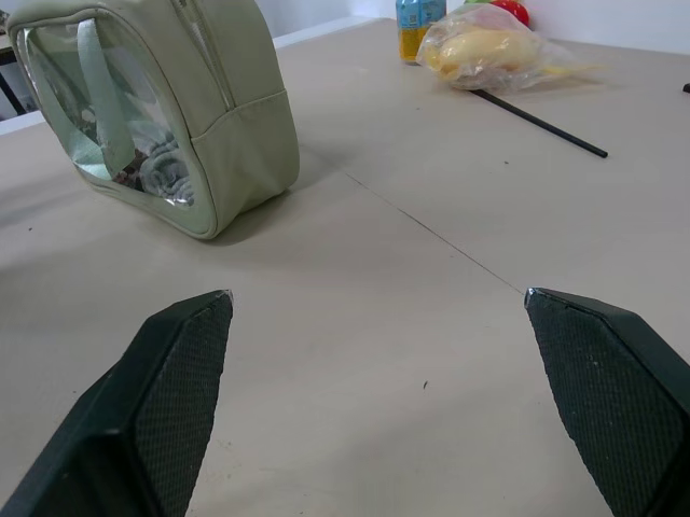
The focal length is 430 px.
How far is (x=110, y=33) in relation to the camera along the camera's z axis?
0.23 metres

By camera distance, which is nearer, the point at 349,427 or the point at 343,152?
the point at 349,427

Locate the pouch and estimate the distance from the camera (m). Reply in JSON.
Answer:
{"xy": [184, 108], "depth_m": 0.241}

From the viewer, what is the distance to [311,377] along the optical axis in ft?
0.64

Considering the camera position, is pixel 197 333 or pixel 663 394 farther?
pixel 197 333

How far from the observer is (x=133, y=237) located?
0.33 metres

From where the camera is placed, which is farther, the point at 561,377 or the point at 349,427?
the point at 349,427

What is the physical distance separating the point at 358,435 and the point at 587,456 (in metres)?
0.10

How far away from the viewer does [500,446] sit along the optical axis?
0.15 meters

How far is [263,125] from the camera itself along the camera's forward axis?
0.29 m

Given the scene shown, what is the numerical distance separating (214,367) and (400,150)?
0.31 metres

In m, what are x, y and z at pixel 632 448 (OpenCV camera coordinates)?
(0.046, 0.030, 0.066)

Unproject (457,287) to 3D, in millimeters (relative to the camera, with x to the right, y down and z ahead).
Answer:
(62, 15, 224)

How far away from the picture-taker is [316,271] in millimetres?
255

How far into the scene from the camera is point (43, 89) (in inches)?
12.76

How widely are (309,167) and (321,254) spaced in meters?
0.13

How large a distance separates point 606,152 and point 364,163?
0.580ft

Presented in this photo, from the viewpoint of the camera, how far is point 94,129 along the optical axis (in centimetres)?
34.7
